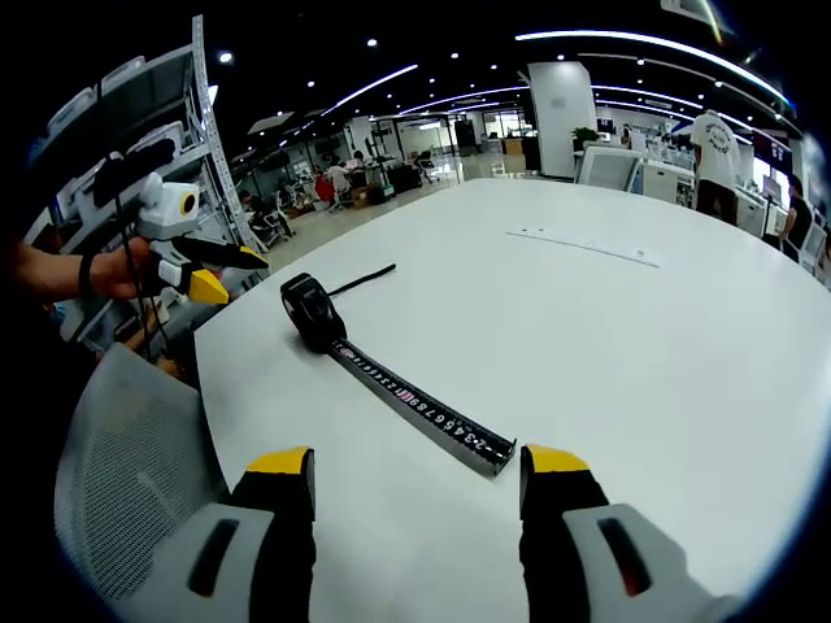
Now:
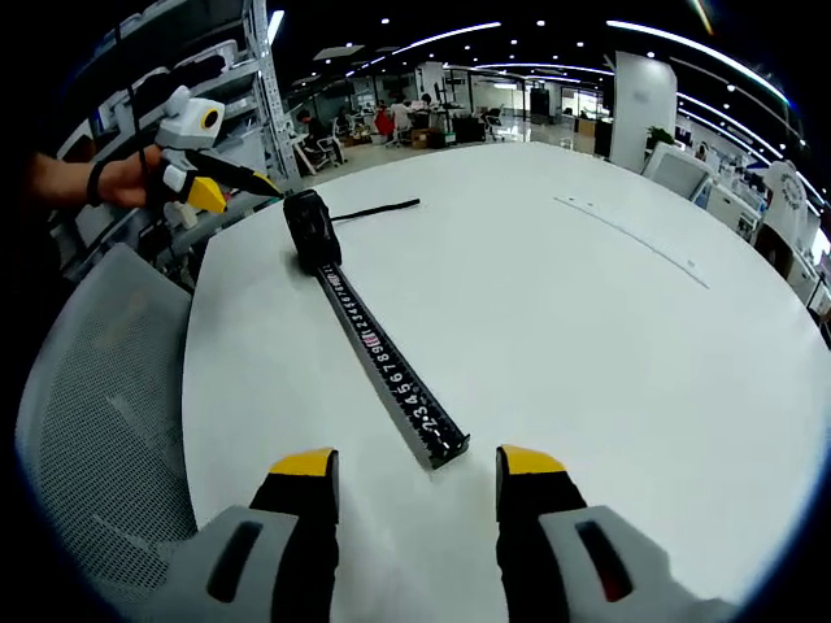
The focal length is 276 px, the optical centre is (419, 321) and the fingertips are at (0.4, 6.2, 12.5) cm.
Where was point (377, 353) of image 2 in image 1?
[415, 405]
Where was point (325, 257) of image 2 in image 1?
[331, 335]
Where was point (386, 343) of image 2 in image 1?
[420, 395]
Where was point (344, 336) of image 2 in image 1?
[376, 398]
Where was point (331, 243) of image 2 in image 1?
[336, 321]
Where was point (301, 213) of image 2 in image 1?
[303, 297]
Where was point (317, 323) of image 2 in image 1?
[346, 393]
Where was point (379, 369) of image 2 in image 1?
[423, 416]
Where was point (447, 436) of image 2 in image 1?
[497, 448]
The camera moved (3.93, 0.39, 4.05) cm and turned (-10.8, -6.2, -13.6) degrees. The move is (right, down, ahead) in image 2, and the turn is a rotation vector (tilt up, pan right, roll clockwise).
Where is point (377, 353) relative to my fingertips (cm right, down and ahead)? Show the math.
Same point in image 1: (415, 405)
Lens distortion: small
Corrected for the turn = (415, 405) rotated by (10.8, 6.2, 13.6) degrees = (431, 351)
Parallax in x = 431 - 377 = 54 px
Pixels from centre = 431 - 419 = 12 px
Depth = (focal length * move right - pixels from centre * move ahead) / parallax = (276 * 3.93 - 12 * 4.05) / 54 = (1084.68 - 48.6) / 54 = 1036.08 / 54 = 19.2 cm
Right of the camera = (x - centre x) * depth / focal length = (377 - 419) * 19.2 / 276 = -2.9 cm
Down from the camera = (y - centre y) * depth / focal length = (353 - 321) * 19.2 / 276 = 2.2 cm
Offset = (right, down, depth) - fingertips = (-2.9, 2.2, 19.2) - (0.4, 6.2, 12.5) = (-3.3, -4.0, 6.7) cm
Is that point where the fingertips would close? no
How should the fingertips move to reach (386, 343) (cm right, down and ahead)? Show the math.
Same point in image 1: (420, 395)
Lens distortion: small
Corrected for the turn = (420, 395) rotated by (10.8, 6.2, 13.6) degrees = (438, 344)
Parallax in x = 438 - 386 = 52 px
Pixels from centre = 438 - 419 = 19 px
Depth = (focal length * move right - pixels from centre * move ahead) / parallax = (276 * 3.93 - 19 * 4.05) / 52 = (1084.68 - 76.95) / 52 = 1007.73 / 52 = 19.4 cm
Right of the camera = (x - centre x) * depth / focal length = (386 - 419) * 19.4 / 276 = -2.3 cm
Down from the camera = (y - centre y) * depth / focal length = (343 - 321) * 19.4 / 276 = 1.5 cm
Offset = (right, down, depth) - fingertips = (-2.3, 1.5, 19.4) - (0.4, 6.2, 12.5) = (-2.7, -4.7, 6.9) cm
Is that point where the fingertips would close? no
